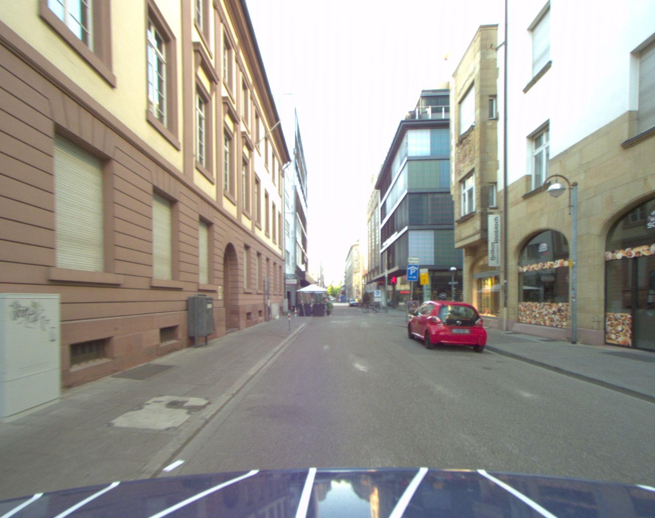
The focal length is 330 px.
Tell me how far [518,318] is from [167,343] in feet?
41.5

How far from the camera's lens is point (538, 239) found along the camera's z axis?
43.0 feet

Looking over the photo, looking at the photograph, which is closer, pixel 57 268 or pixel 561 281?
pixel 57 268

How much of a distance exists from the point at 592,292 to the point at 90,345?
12.0 meters

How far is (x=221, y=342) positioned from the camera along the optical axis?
10.9 m

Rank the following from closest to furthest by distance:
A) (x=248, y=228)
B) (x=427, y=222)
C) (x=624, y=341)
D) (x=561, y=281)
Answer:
(x=624, y=341)
(x=561, y=281)
(x=248, y=228)
(x=427, y=222)

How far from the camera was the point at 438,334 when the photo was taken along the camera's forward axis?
9.23 m

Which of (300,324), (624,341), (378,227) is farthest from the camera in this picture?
(378,227)

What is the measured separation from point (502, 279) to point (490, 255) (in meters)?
1.13

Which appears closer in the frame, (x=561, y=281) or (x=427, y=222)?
(x=561, y=281)

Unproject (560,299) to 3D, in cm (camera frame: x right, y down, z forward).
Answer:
(905, 165, 1315)

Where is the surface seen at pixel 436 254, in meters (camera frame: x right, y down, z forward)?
(9.57, -0.20, 29.96)

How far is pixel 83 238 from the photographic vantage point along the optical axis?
572cm

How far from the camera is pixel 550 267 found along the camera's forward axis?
37.8ft

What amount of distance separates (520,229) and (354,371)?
31.7 ft

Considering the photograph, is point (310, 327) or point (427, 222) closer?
point (310, 327)

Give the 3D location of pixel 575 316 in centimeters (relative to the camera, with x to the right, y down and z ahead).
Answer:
(701, 167, 949)

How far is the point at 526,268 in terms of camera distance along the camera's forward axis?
12.8 metres

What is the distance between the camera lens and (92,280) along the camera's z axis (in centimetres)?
581

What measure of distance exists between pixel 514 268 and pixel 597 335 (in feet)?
15.2

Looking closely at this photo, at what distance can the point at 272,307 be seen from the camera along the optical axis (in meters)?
22.0

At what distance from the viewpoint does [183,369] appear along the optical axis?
6.92m

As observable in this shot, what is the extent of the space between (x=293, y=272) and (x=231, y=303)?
2182cm
